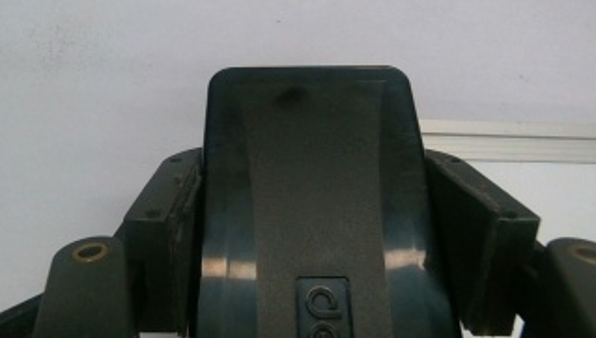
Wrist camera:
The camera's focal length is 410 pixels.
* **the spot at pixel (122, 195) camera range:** 14 cm
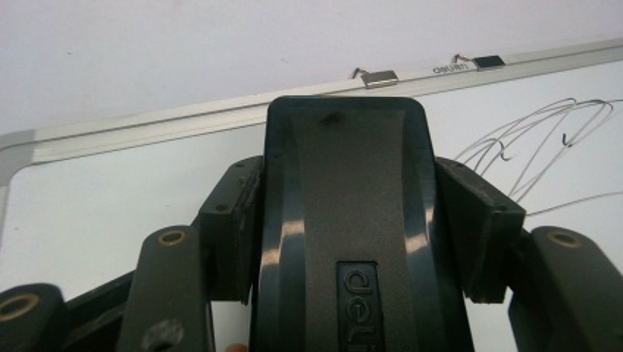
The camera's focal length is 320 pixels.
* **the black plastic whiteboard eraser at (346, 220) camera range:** 8 cm
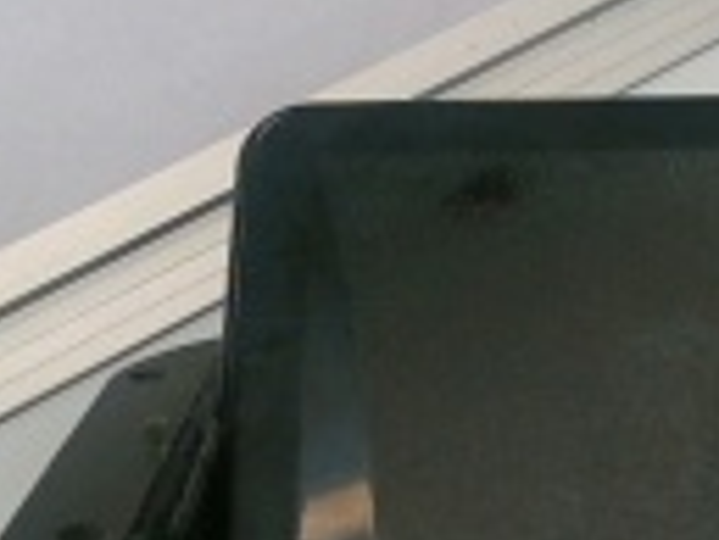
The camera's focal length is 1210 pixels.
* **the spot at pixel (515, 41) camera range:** 14 cm
